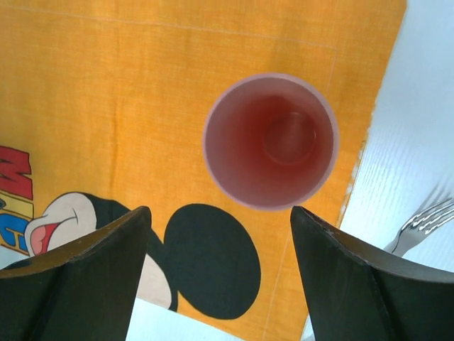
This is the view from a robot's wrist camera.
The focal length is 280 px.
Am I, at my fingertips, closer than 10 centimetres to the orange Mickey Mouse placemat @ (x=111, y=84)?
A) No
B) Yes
A
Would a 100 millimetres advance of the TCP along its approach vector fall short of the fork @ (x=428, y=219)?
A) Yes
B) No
B
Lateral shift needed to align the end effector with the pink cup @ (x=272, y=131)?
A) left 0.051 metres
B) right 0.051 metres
B
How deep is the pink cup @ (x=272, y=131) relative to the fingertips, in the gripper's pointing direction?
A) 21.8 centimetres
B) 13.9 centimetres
B
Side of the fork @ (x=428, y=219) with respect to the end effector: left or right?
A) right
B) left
A
